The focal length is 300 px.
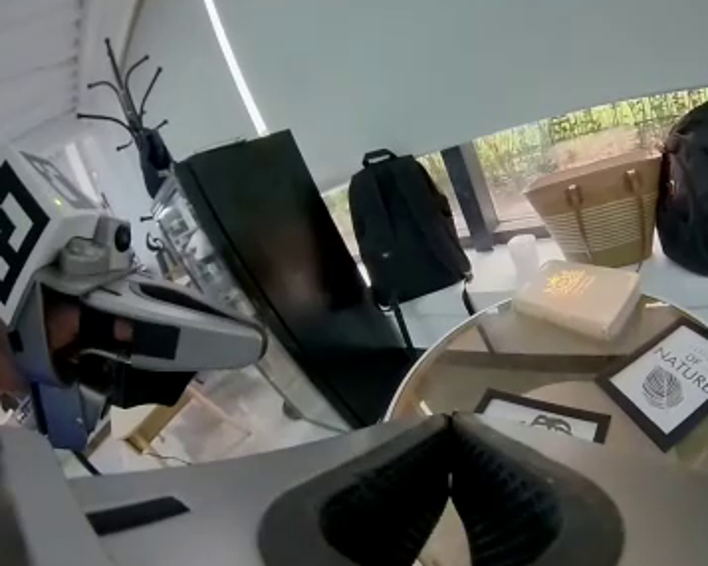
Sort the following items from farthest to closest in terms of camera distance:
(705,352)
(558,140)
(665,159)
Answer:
(558,140)
(665,159)
(705,352)

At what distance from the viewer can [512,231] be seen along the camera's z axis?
1.002 m

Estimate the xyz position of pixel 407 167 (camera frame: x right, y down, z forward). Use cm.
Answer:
(16.5, -38.5, 95.8)

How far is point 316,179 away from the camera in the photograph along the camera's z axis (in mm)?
1363

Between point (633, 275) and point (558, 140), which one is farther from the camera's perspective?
point (558, 140)

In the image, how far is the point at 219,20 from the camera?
120.1cm

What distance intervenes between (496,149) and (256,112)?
1132 millimetres

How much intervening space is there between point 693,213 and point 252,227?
1.083m

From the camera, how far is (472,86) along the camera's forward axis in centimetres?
72.5

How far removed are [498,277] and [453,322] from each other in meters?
0.239

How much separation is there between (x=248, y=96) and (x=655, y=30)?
159.8 cm

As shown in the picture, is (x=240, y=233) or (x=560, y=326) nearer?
(x=560, y=326)

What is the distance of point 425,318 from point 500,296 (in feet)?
1.096

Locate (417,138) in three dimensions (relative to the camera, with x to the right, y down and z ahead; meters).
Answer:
(0.194, -0.490, 0.939)

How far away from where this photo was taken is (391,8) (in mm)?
735

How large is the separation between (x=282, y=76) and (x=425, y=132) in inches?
27.81

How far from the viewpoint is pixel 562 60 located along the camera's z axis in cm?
52.8

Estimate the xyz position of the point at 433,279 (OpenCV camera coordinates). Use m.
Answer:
(0.259, -0.012, 0.977)

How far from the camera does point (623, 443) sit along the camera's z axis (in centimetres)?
27.0

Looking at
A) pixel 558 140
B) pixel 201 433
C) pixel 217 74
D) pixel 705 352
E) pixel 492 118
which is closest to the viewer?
pixel 705 352

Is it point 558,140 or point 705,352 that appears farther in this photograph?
point 558,140

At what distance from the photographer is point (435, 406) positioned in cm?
54.0

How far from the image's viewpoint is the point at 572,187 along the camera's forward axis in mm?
571
